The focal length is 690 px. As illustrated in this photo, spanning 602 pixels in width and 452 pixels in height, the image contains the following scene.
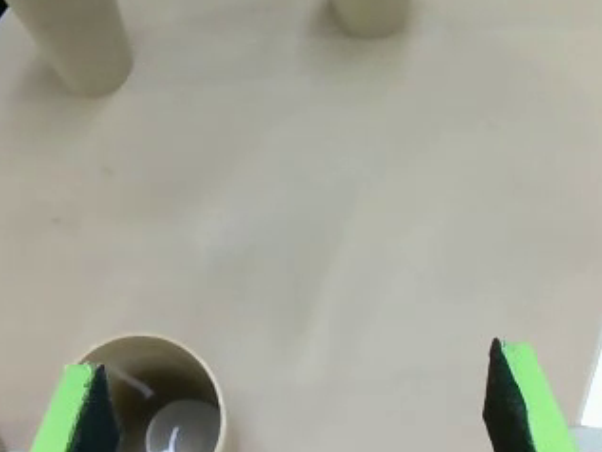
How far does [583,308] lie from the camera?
1.647 feet

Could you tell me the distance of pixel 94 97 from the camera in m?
0.57

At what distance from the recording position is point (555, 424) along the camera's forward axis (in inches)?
4.13

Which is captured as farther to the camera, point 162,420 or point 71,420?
point 162,420

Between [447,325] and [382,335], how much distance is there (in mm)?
48

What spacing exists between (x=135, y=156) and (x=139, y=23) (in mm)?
139

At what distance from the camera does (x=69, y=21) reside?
1.542ft

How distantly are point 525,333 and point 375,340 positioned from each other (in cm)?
11.4

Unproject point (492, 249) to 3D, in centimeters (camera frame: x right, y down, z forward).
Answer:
(14.8, 2.0, 51.9)

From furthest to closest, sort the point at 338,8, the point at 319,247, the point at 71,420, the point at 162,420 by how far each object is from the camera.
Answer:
the point at 338,8
the point at 319,247
the point at 162,420
the point at 71,420

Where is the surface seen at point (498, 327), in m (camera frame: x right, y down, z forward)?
(0.147, 0.077, 0.498)

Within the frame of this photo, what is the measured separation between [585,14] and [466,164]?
21.3 cm

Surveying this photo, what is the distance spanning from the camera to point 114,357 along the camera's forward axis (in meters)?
0.35

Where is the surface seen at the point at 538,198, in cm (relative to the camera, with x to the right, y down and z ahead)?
(19.2, -2.0, 53.5)

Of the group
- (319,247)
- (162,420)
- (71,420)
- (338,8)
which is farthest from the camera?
(338,8)

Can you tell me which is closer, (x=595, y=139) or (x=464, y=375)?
(x=464, y=375)

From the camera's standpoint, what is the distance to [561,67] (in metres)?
0.58

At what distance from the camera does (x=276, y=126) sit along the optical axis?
1.840ft

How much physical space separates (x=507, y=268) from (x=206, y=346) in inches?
9.20

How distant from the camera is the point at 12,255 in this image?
0.52 m

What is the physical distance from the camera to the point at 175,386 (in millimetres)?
429

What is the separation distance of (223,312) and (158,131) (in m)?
0.16

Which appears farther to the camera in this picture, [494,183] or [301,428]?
[494,183]
